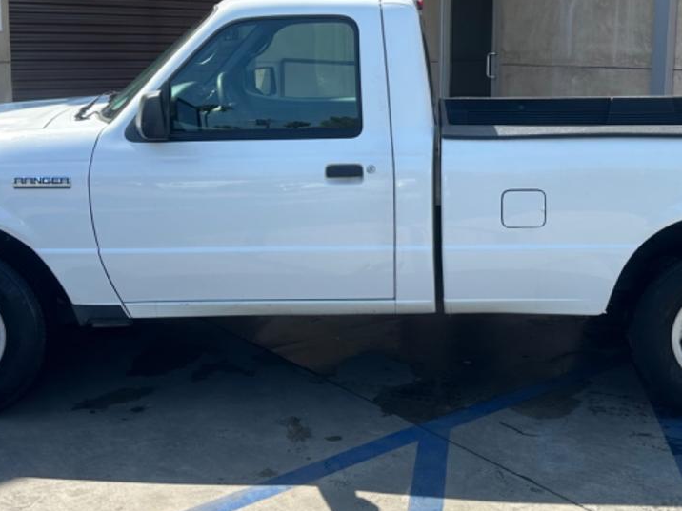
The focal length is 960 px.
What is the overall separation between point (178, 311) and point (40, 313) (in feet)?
2.22

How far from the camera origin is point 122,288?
482 cm

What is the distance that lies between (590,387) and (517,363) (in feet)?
1.73

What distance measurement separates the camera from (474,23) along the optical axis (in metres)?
13.0

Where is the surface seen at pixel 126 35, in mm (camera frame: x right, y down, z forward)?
(-2543, -2622, 11471)

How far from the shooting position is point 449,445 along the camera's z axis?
458 cm

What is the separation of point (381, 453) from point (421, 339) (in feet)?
5.51

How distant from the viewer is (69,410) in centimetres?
511

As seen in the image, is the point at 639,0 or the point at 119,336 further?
the point at 639,0

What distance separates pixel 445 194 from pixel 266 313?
3.59ft

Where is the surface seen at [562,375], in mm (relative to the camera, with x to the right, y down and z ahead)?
(1262, 679, 5472)

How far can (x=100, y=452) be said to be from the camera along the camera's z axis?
183 inches

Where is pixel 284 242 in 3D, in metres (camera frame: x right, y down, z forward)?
(-0.27, -0.07, 4.65)

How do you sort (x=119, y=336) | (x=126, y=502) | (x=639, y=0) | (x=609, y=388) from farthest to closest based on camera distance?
(x=639, y=0) → (x=119, y=336) → (x=609, y=388) → (x=126, y=502)

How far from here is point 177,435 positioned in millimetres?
4797

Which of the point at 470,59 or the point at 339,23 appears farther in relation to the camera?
the point at 470,59

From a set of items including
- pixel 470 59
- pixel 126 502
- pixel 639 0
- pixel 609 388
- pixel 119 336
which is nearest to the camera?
pixel 126 502

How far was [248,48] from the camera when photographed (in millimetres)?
4625

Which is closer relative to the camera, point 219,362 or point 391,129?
point 391,129

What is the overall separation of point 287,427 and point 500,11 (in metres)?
8.89

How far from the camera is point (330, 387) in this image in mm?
5333

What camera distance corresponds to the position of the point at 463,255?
4593 millimetres

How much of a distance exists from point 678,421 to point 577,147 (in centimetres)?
150
